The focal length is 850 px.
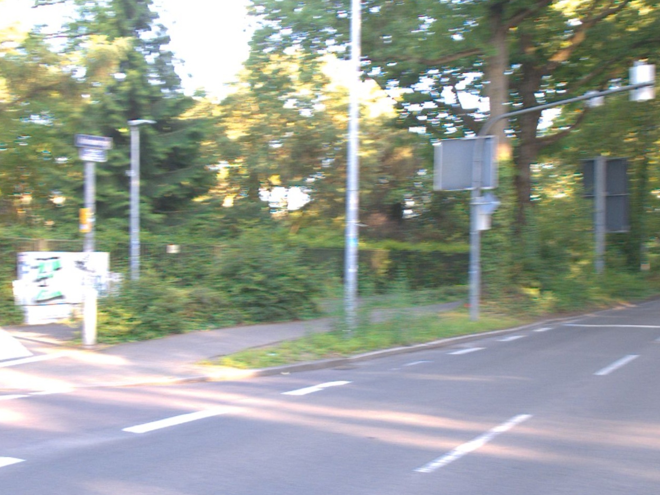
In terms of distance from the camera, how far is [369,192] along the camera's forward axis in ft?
153

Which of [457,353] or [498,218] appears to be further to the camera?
[498,218]

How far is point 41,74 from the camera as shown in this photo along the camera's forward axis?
20.5 metres

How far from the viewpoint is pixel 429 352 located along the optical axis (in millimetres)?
16358

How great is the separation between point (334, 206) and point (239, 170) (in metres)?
6.34

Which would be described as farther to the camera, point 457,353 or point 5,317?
point 5,317

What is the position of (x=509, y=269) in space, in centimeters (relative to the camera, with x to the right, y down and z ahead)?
(540, 63, 2590)

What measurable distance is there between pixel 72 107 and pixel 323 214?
26873mm

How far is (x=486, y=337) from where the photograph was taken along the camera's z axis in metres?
19.5

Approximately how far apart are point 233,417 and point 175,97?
17840mm

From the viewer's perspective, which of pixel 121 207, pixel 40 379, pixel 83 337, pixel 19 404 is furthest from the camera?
pixel 121 207

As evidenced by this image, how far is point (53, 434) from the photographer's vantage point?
26.0ft

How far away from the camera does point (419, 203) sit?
156 feet

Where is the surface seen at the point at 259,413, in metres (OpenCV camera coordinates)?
(-0.77, 1.73, 9.28)

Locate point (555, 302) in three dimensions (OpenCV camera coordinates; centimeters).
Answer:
(668, 156, 2555)

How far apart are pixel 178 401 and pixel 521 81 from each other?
2135 centimetres

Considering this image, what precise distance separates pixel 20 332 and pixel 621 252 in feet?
107

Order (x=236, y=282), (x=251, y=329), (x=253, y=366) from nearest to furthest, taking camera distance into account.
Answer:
(x=253, y=366) → (x=251, y=329) → (x=236, y=282)

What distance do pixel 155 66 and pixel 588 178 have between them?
2014 centimetres

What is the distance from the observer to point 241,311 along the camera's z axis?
18.5 meters

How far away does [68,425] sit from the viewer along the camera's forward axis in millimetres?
8405

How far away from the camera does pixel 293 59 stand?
20006mm

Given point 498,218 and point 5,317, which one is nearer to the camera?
point 5,317
